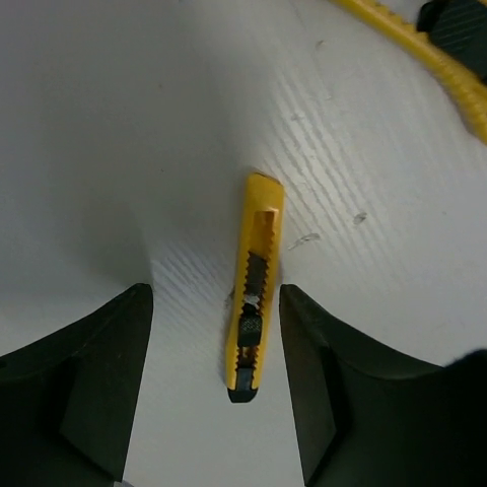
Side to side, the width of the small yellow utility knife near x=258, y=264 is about 14 mm.
